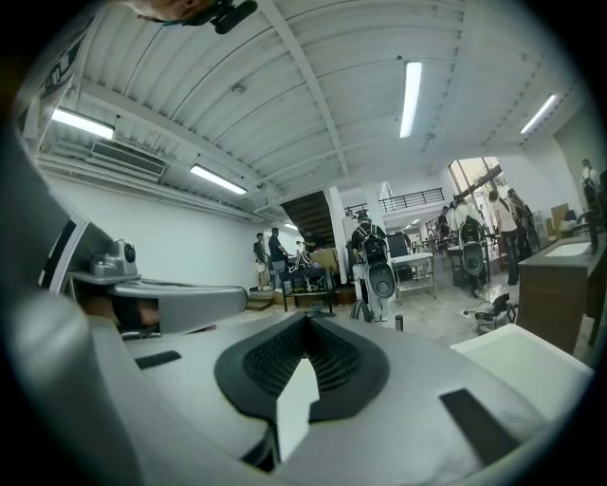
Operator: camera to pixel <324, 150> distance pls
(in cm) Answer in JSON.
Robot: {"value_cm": 231.0}
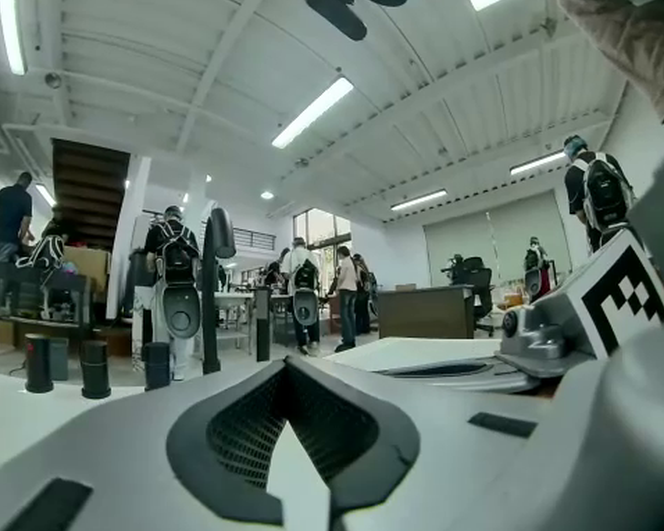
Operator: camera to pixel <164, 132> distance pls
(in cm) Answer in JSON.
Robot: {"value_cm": 188.8}
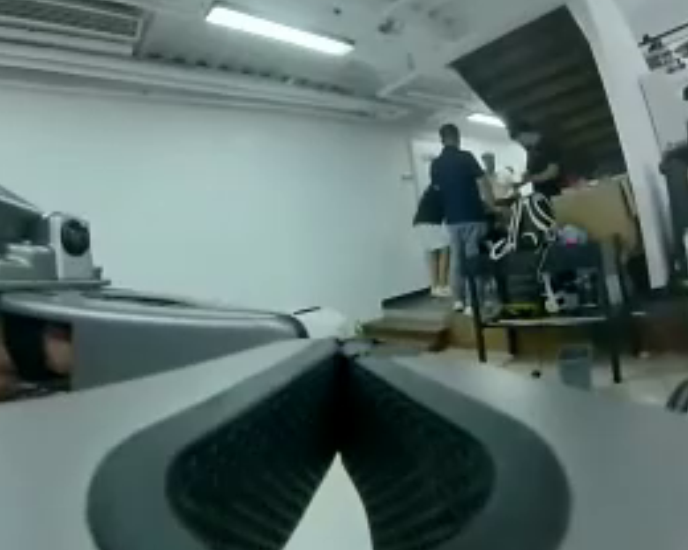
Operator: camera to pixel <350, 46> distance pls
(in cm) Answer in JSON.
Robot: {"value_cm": 257.7}
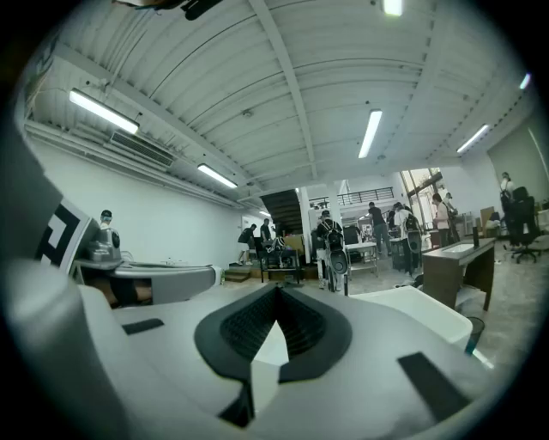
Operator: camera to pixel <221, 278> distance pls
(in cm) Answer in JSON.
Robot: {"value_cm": 333.4}
